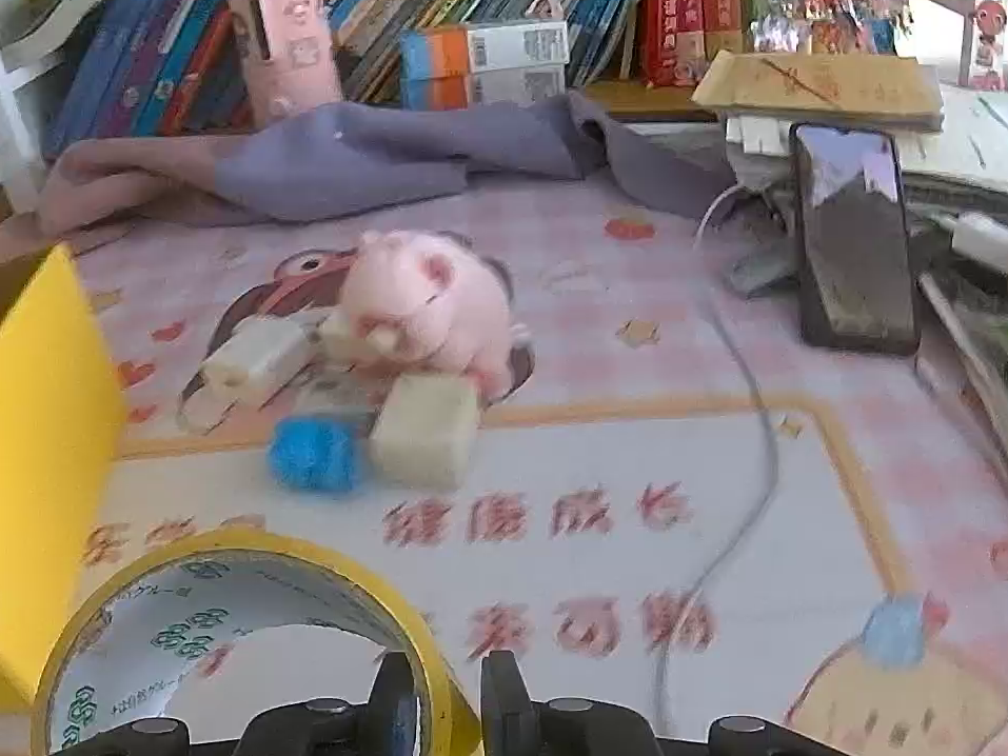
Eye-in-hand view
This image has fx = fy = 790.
Suppose a person claims the pink plush toy at x=417, y=297 is farther from the lens than the tape roll at x=165, y=611. Is that person wrong or right?
Right.
To push the pink plush toy at x=417, y=297 away from the tape roll at x=165, y=611, which side of the pink plush toy at x=417, y=297 does my hand go on, left or right, from the camera's view?
Left.
Which image direction, left or right, takes a centred tool toward the tape roll at x=165, y=611?
Left.
A horizontal line sweeps down the photo from the top edge. Which of the tape roll at x=165, y=611 or the pink plush toy at x=417, y=297 does it touch first?
The pink plush toy.
Someone says the tape roll at x=165, y=611 is farther from the camera than the pink plush toy at x=417, y=297. Are they right?
No.
